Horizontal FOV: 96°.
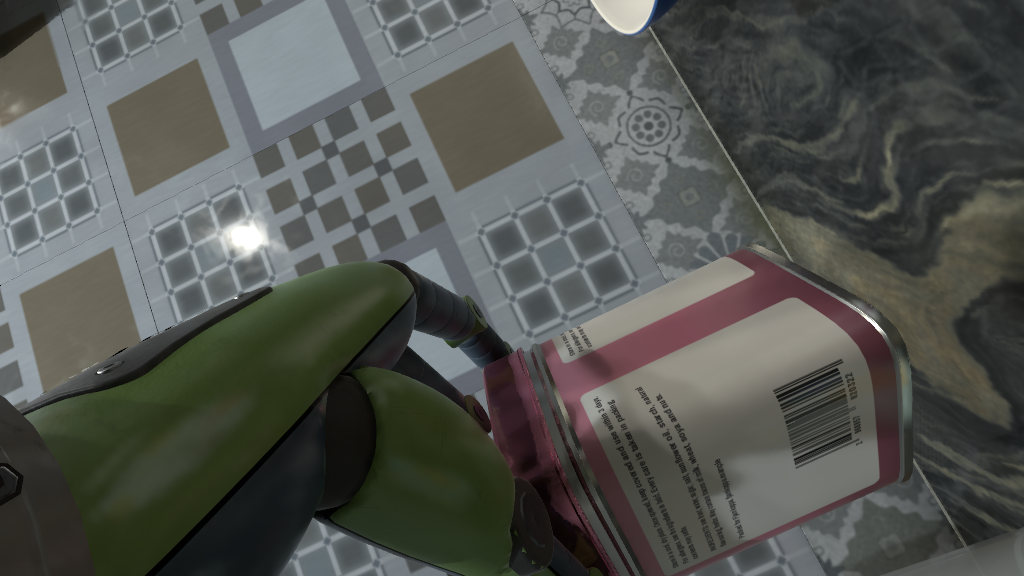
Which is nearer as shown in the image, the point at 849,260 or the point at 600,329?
the point at 600,329

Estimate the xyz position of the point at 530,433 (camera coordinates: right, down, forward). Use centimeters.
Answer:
(0.6, 4.5, 14.3)

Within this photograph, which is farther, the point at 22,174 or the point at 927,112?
the point at 22,174

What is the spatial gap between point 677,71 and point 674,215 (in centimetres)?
13.2

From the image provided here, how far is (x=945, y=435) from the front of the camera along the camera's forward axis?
30.2cm

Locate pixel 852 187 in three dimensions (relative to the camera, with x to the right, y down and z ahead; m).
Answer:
(0.204, -0.060, 0.279)

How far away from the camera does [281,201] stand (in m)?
0.45

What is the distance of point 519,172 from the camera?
42.0 centimetres

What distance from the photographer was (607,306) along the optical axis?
0.39 m

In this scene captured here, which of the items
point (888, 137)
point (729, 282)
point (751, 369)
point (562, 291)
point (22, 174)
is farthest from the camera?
point (22, 174)

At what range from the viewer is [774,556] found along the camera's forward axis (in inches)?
13.74

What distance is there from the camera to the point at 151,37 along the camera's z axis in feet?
1.62

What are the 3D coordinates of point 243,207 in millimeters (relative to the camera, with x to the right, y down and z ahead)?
(-259, -78, 450)

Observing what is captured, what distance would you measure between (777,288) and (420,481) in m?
0.13

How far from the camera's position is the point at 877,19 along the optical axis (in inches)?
8.50

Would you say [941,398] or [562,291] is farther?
[562,291]

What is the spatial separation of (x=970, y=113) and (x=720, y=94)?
7.47 inches

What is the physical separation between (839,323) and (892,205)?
0.18 meters

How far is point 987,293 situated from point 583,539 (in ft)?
0.79

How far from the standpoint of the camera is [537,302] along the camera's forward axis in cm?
40.0

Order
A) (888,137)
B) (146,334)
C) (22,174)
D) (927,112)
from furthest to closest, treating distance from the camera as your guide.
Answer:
(22,174) → (146,334) → (888,137) → (927,112)

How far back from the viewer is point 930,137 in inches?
8.58

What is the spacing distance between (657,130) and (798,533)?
339 millimetres
